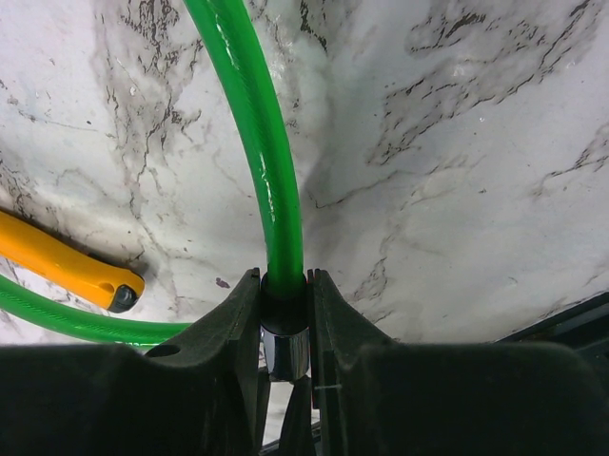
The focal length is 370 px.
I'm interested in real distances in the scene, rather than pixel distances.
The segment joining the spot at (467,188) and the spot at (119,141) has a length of 142mm.
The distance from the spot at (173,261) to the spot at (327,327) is 149mm.
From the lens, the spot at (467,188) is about 135mm away.
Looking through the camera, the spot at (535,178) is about 126mm away.
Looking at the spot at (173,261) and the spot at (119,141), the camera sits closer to the spot at (119,141).
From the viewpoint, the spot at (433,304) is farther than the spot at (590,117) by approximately 77mm.
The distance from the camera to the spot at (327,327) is 87mm.
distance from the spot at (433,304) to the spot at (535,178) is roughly 82mm
